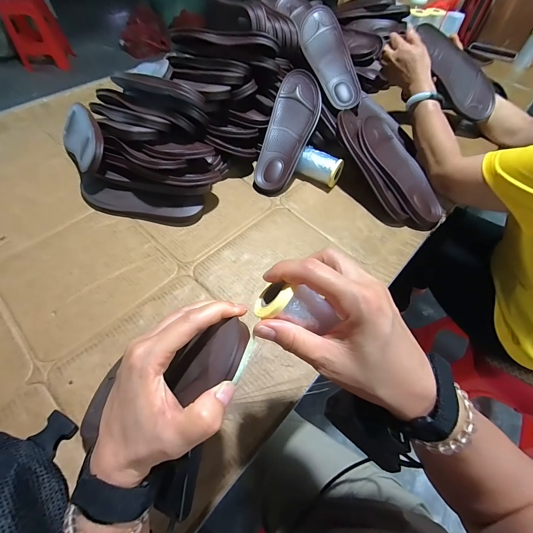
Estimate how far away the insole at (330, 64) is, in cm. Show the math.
Edge pixels: (312, 6), (347, 109)
Actual size ≈ 25.1 cm
Size in pixels = sqrt((347 - 312)^2 + (109 - 6)^2) = 109 px
Focal length ≈ 270 px
Depth = focal length * actual size / size in pixels = 270 * 25.1 / 109 = 62.2 cm
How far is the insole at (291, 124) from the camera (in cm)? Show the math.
Edge pixels: (309, 72), (268, 195)
Actual size ≈ 27.9 cm
Size in pixels = sqrt((309 - 268)^2 + (195 - 72)^2) = 130 px
Depth = focal length * actual size / size in pixels = 270 * 27.9 / 130 = 57.9 cm
